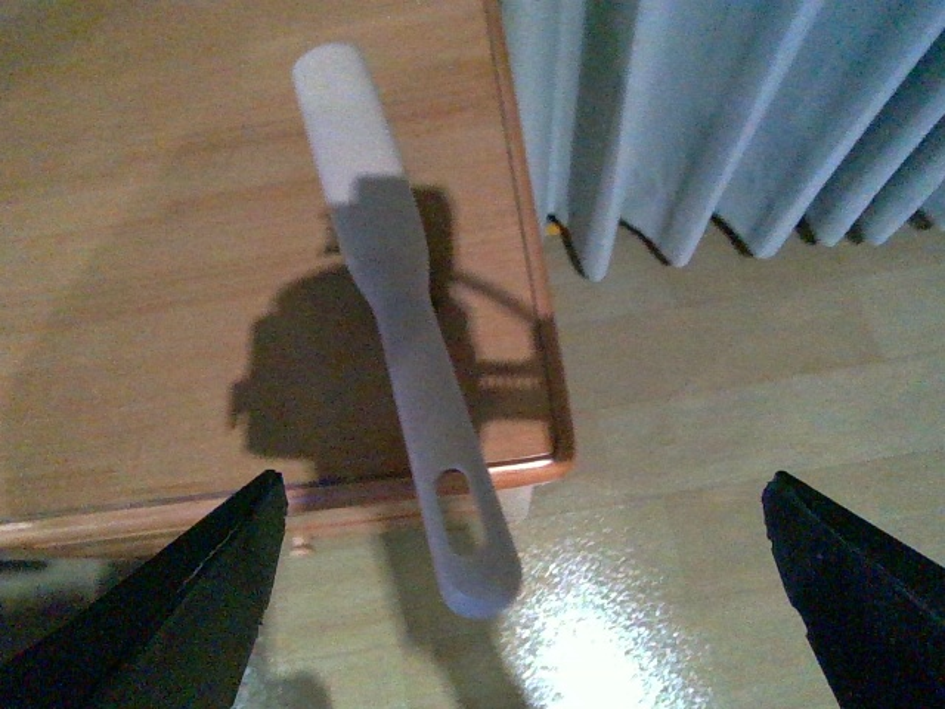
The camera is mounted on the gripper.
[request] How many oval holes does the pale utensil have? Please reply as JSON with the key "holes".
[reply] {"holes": 1}
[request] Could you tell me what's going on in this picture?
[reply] A long, pale spatula-like utensil lies on a wooden surface with one end sticking out over the edge, with a light blue pleated curtain nearby and dark gripper fingers at the lower sides.
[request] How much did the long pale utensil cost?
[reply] The photo can't tell me that.
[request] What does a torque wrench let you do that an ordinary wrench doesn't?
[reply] It lets you tighten a bolt to a chosen torque.
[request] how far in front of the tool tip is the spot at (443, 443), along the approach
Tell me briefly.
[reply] Roughly 8.0 cm.
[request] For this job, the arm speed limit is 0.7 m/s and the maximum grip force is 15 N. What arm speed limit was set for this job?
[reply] 0.7 m/s
